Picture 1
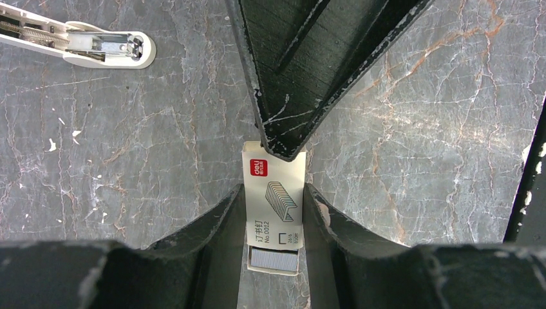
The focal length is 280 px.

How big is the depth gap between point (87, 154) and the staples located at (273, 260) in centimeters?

7.8 centimeters

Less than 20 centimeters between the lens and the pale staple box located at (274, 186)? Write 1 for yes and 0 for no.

1

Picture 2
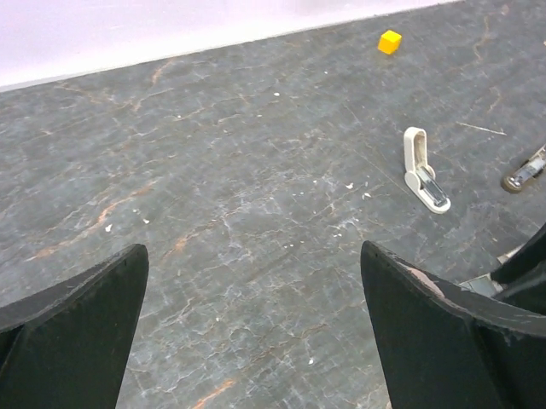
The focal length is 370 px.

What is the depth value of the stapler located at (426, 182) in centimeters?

47.8 centimeters

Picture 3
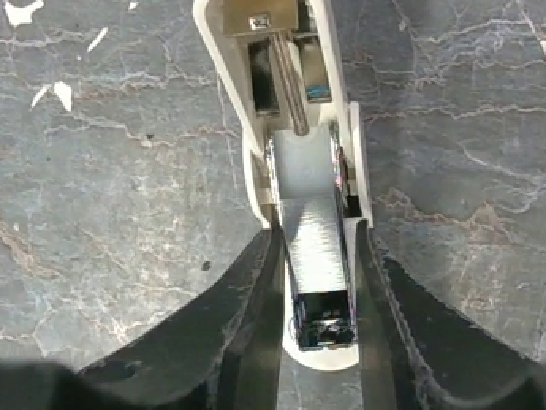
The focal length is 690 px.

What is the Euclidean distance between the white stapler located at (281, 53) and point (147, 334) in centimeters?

6.0 centimeters

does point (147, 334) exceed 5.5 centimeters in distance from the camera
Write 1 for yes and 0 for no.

1

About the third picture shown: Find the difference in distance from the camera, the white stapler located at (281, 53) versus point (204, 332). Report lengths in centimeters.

3.6 centimeters

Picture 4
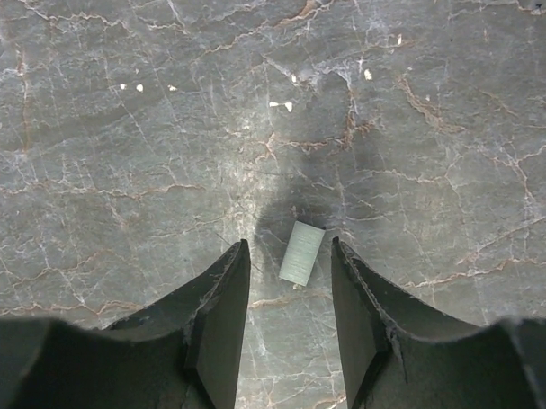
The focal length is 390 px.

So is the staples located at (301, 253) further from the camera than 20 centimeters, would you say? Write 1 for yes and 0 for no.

0

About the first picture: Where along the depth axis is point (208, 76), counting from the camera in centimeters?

21.3 centimeters

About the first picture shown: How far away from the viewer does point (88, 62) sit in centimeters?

21.3 centimeters

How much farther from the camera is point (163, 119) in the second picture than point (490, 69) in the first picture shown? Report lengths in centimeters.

37.3 centimeters

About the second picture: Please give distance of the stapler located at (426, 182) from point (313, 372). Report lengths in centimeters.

27.3 centimeters

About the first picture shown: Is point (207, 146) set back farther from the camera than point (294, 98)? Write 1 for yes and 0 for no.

1

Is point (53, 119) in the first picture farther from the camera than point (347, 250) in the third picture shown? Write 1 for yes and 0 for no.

1

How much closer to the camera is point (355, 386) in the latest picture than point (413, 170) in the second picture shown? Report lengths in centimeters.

38.4 centimeters

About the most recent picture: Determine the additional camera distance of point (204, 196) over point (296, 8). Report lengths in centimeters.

2.4 centimeters

